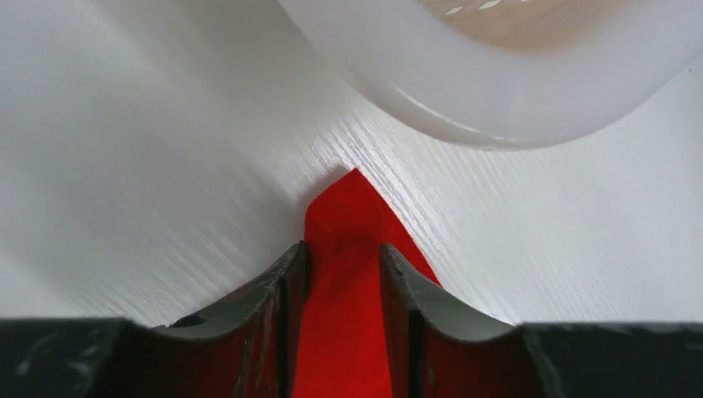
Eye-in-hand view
Which is farther from the spot the photo was taken from, the point at (202, 174) or the point at (433, 167)?
point at (433, 167)
Which is farther from the spot the photo was taken from, the point at (519, 265) or the red t-shirt located at (344, 211)?
point at (519, 265)
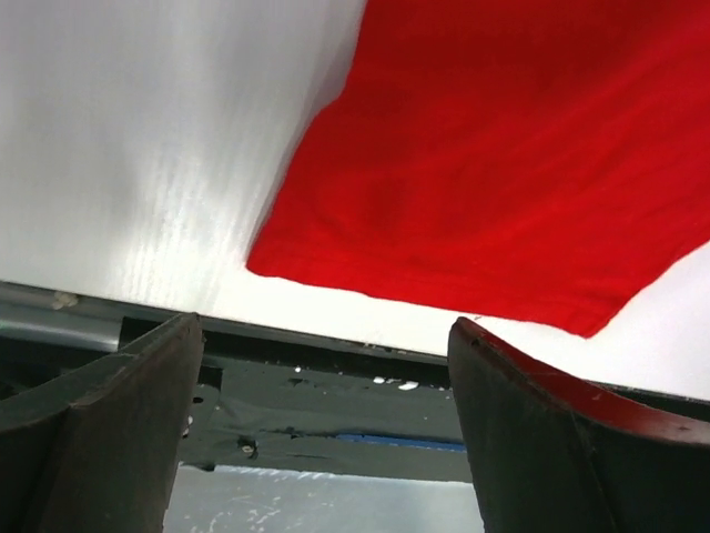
Which is farther from the spot the photo was taken from, the sleeve located at (551, 167) or the point at (294, 452)?
point at (294, 452)
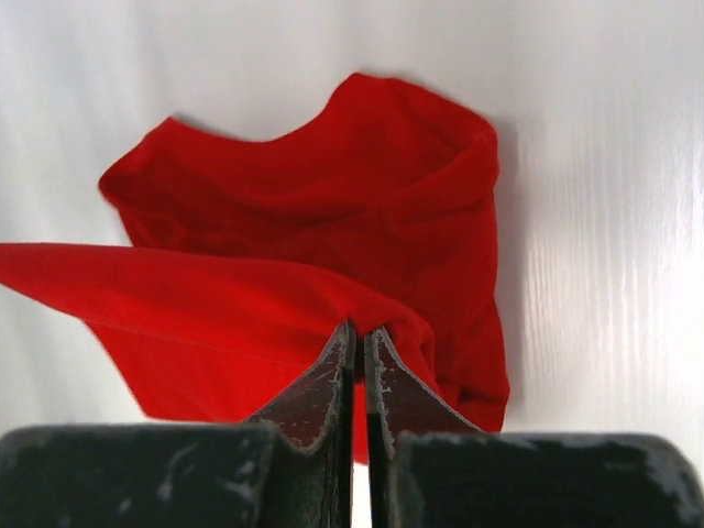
Which is farther from the spot the photo was taken from, the point at (127, 237) or the red shirt located at (239, 308)?
point at (127, 237)
